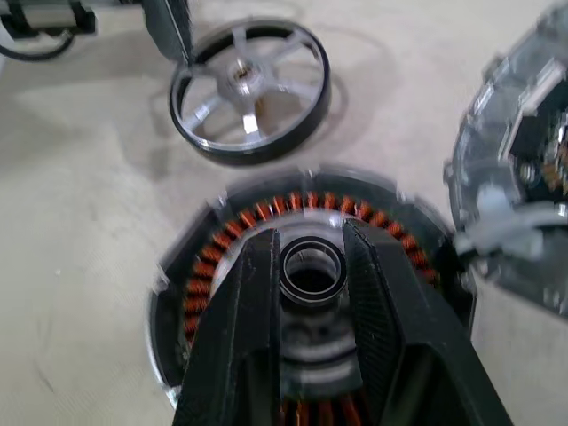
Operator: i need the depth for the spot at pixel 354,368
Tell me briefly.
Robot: Around 9.3 centimetres.
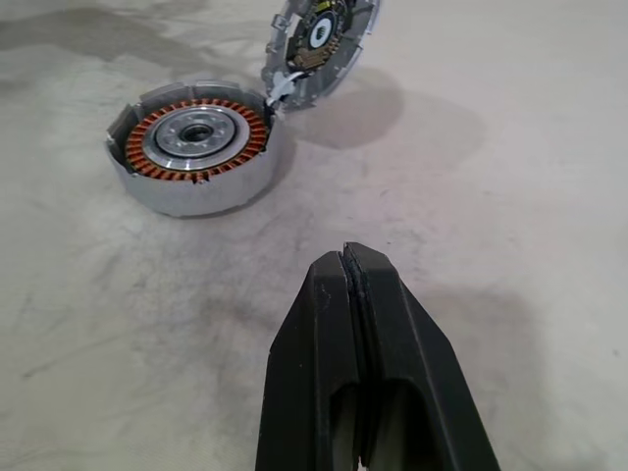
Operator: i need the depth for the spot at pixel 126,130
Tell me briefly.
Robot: Around 22.4 centimetres.
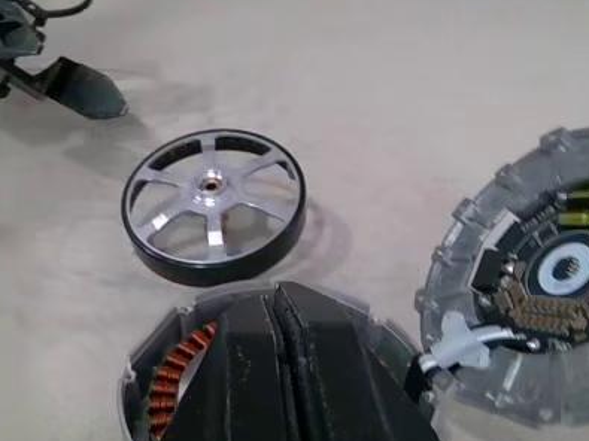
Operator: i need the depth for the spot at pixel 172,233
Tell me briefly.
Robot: Around 26.8 centimetres.
